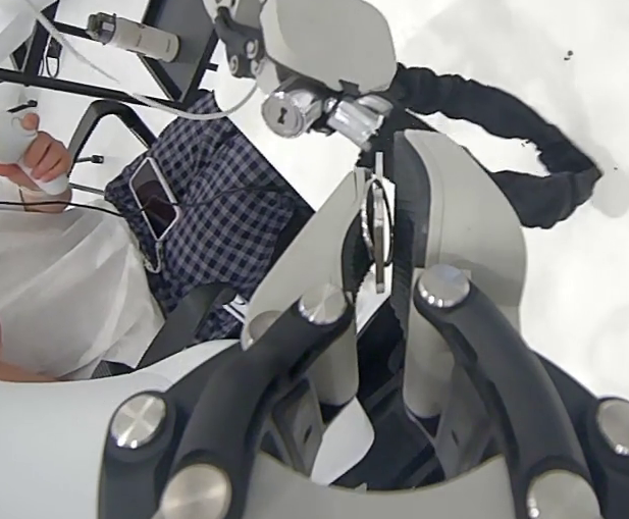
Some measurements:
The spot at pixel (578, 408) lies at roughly 73 millimetres from the camera.
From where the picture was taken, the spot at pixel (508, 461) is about 64 millimetres away.
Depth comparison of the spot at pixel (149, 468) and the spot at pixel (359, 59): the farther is the spot at pixel (359, 59).
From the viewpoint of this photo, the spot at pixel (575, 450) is 63 millimetres away.
